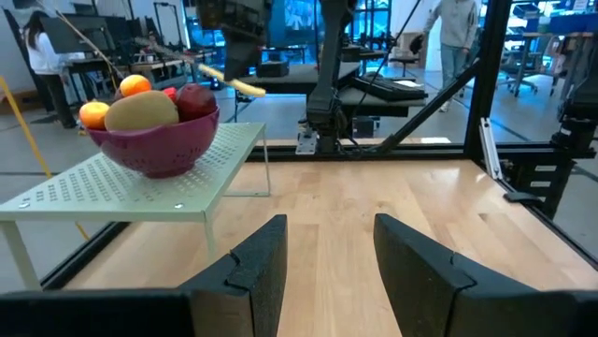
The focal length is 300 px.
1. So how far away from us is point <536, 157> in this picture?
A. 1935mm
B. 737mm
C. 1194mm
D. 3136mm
B
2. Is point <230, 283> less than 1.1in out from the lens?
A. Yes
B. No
B
